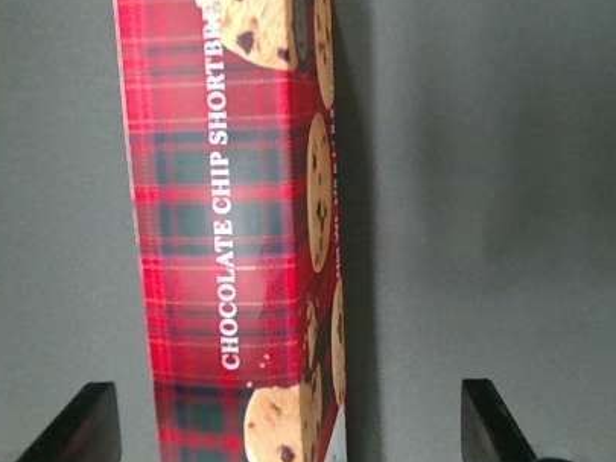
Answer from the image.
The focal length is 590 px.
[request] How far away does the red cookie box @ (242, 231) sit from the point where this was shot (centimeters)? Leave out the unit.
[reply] 13.9
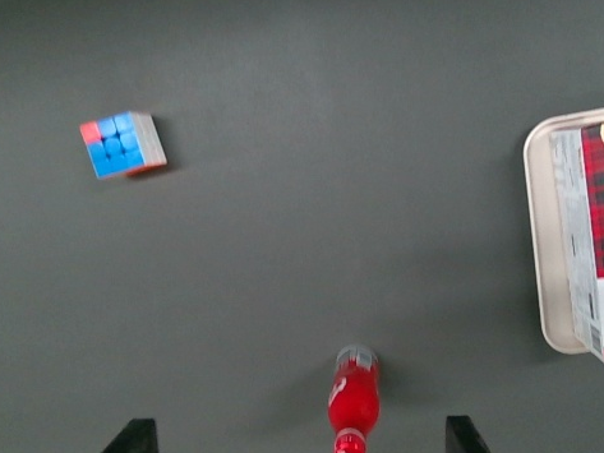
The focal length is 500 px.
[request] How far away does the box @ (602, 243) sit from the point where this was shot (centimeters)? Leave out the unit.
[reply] 45.2
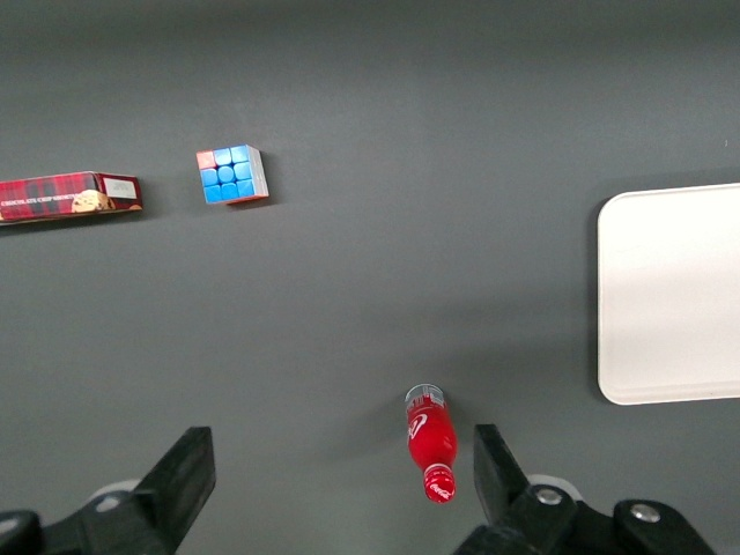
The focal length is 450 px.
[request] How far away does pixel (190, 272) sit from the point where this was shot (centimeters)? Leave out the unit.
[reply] 55.9
